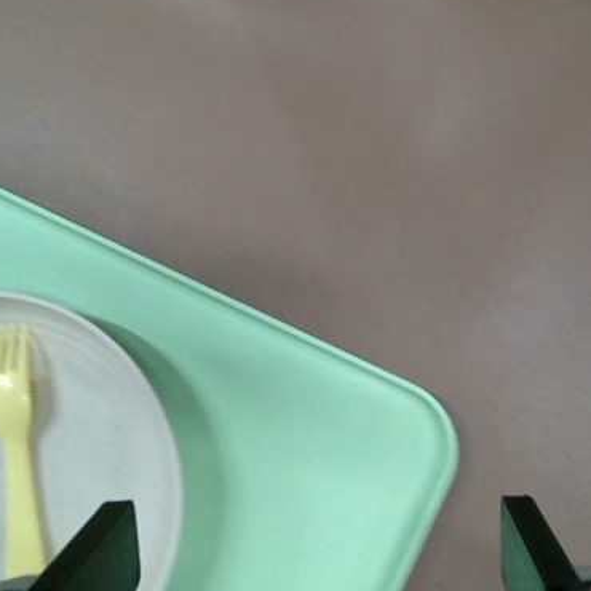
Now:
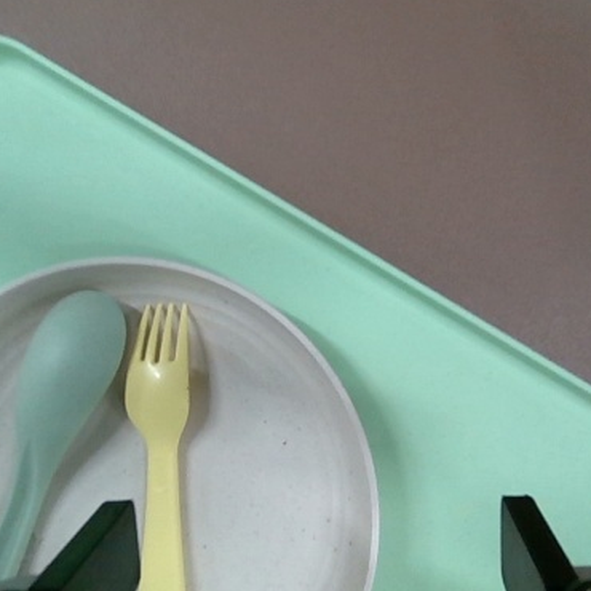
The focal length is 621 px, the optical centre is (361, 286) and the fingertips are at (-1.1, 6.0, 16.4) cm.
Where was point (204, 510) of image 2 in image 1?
[56, 489]
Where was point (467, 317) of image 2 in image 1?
[250, 311]
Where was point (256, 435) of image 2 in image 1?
[92, 423]
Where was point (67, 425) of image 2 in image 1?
out of view
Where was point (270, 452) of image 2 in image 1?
[104, 436]
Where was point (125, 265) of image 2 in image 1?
out of view
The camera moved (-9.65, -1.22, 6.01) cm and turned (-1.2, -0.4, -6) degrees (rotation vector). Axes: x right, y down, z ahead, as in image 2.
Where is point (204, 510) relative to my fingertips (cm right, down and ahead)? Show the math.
Same point in image 1: (56, 489)
Lens distortion: small
Without the rotation = (56, 489) rotated by (1.2, 0.4, 6) degrees = (45, 442)
Disparity in x = 45 - 204 = -159 px
Pixels from centre = 45 - 361 = -316 px
Depth = (focal length × move right - pixels from centre × move ahead) / disparity = (621 × (-9.65) - (-316) × 6.01) / (-159) = (-5992.65 - (-1899.16)) / (-159) = -4093.49 / (-159) = 25.7 cm
Right of the camera = (x - centre x) × depth / focal length = (204 - 361) × 25.7 / 621 = -6.5 cm
Down from the camera = (y - centre y) × depth / focal length = (510 - 286) × 25.7 / 621 = 9.3 cm
From the fingertips = (right, down, depth) - fingertips = (-6.5, 9.3, 25.7) - (-1.1, 6.0, 16.4) = (-5.4, 3.3, 9.3) cm
Between the fingers? no
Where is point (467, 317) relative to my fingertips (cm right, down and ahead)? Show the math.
Same point in image 1: (250, 311)
Lens distortion: small
Without the rotation = (250, 311) rotated by (1.2, 0.4, 6) degrees = (253, 286)
Disparity in x = 253 - 467 = -214 px
Pixels from centre = 253 - 361 = -108 px
Depth = (focal length × move right - pixels from centre × move ahead) / disparity = (621 × (-9.65) - (-108) × 6.01) / (-214) = (-5992.65 - (-649.08)) / (-214) = -5343.57 / (-214) = 25.0 cm
Right of the camera = (x - centre x) × depth / focal length = (467 - 361) × 25.0 / 621 = 4.3 cm
Down from the camera = (y - centre y) × depth / focal length = (317 - 286) × 25.0 / 621 = 1.2 cm
From the fingertips = (right, down, depth) - fingertips = (4.3, 1.2, 25.0) - (-1.1, 6.0, 16.4) = (5.4, -4.8, 8.6) cm
Between the fingers? no
